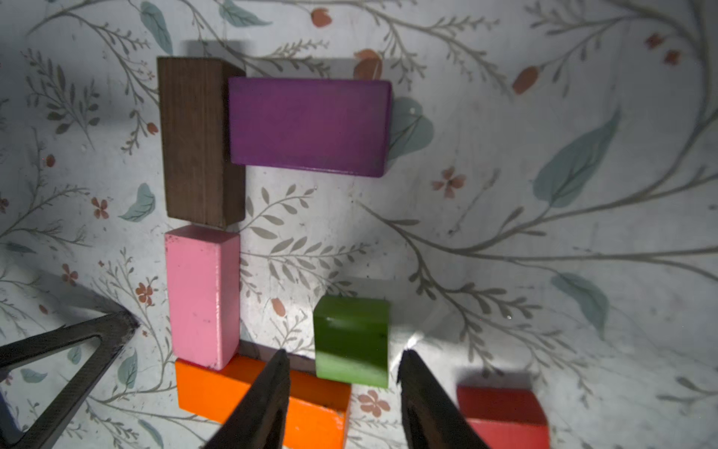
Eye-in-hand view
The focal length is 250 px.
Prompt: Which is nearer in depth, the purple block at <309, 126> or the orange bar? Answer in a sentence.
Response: The purple block is closer.

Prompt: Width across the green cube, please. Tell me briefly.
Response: About 3.0 cm across.

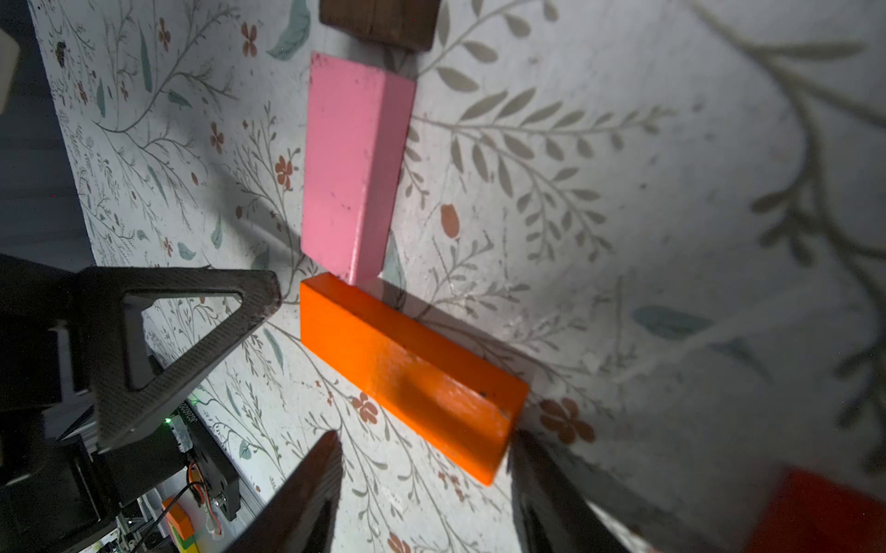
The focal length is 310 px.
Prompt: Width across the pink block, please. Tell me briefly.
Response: About 3.1 cm across.

